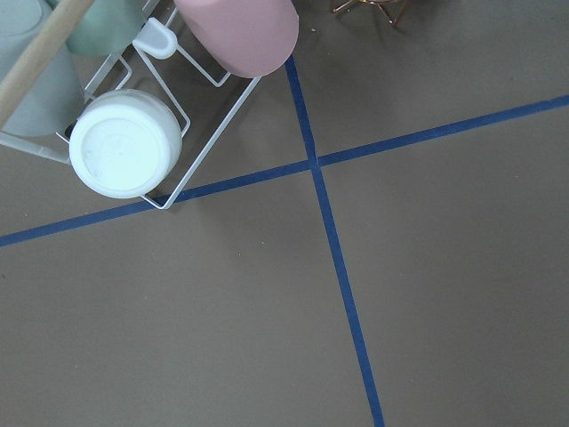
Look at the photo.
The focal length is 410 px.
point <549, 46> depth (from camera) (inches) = 16
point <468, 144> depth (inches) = 16
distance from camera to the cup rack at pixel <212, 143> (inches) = 16
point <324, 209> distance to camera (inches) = 16
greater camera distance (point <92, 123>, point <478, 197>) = point <478, 197>
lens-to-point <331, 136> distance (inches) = 16
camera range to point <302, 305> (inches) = 16
